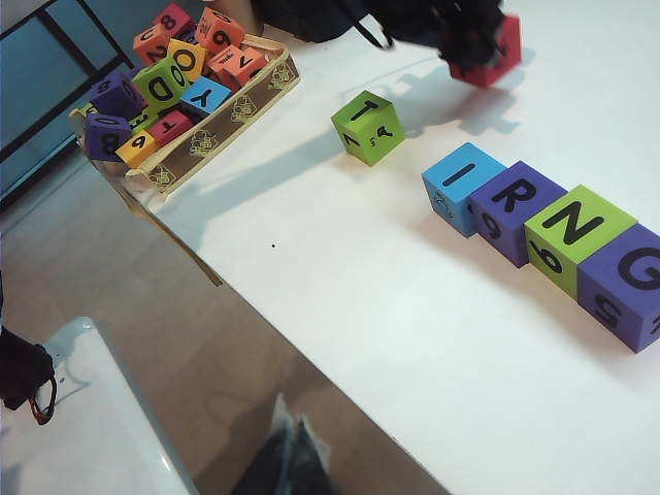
[request] What distance is the cardboard tray located at (x=222, y=114) from the camera at?
[reply] 24.9 inches
[request] What distance is the spot at pixel (x=101, y=196) from the camera at?
[reply] 91.3 inches
[request] What distance is the spot at pixel (x=140, y=317) from the camera at?
[reply] 66.0 inches
[request] What distance is the spot at pixel (x=141, y=51) from the camera at?
[reply] 28.6 inches
[request] What distance is the spot at pixel (x=505, y=377) from the camera at?
[reply] 12.9 inches
[request] What distance is the spot at pixel (x=104, y=427) from the camera at?
[reply] 17.5 inches
[request] If you measured from the camera, would the spot at pixel (x=590, y=417) or the spot at pixel (x=184, y=172) be closer?
[reply] the spot at pixel (x=590, y=417)
[request] How far would I have to move to get from the spot at pixel (x=184, y=172) to the cardboard tray located at (x=222, y=114) in a straight line?
[reply] 3.7 inches
